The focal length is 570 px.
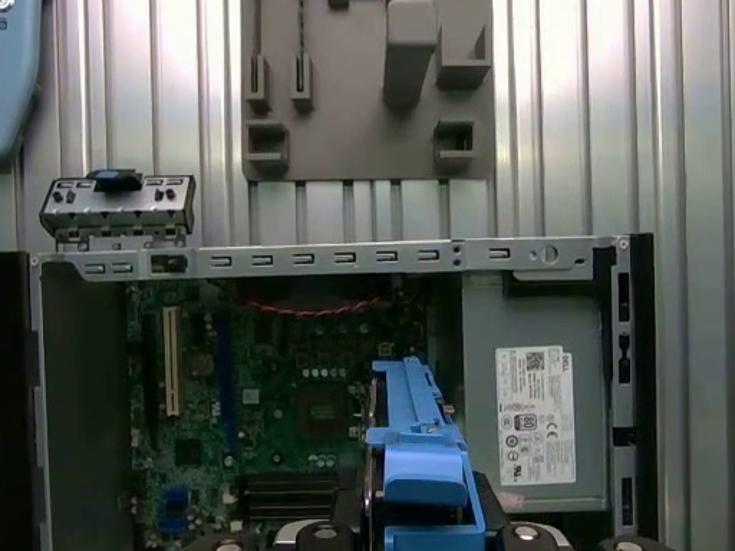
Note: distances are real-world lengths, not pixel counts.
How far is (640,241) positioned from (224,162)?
1.078ft

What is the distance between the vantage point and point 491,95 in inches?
18.47

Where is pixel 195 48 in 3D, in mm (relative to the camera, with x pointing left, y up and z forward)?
(144, 191, 476)

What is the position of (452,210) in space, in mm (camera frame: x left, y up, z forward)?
(-71, 54, 473)

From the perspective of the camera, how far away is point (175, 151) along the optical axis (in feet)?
1.57

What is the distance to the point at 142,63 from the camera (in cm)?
47.7

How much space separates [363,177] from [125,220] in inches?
7.65

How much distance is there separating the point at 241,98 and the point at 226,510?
33.6cm

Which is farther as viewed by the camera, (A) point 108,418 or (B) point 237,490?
(B) point 237,490

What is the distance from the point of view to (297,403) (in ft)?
1.50

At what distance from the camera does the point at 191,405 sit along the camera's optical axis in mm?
460

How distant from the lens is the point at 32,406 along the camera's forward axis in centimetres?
30.9

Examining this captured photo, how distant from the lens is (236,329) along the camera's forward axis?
1.504 ft

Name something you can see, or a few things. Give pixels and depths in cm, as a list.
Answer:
- grey slotted plate (362, 65): 46.5 cm
- disk (411, 452): 12.9 cm
- white sticker (534, 409): 31.6 cm

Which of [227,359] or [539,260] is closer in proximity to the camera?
[539,260]

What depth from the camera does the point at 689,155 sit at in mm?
469

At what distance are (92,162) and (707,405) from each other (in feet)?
1.83

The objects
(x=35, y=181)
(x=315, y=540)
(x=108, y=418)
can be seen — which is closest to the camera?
(x=315, y=540)
